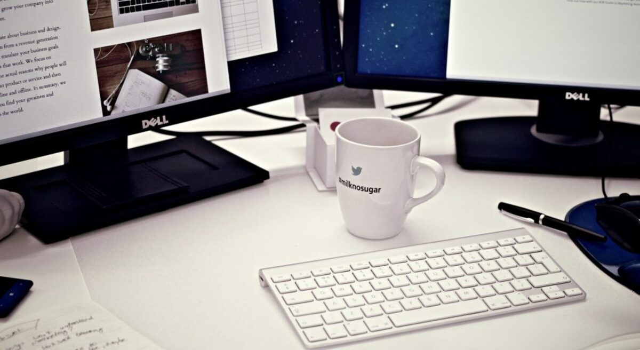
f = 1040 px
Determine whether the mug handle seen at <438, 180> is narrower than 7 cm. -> yes
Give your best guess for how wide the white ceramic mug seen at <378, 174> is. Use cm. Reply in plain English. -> 9.9 cm wide.
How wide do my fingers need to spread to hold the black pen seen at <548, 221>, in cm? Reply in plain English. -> It measures about 0.9 cm.
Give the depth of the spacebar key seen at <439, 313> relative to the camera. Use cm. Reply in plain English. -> 86.3 cm or so.
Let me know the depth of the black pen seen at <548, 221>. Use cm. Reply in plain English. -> Looks like 99.4 cm.
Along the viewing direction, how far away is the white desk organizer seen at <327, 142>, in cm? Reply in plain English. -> Around 105.5 cm.
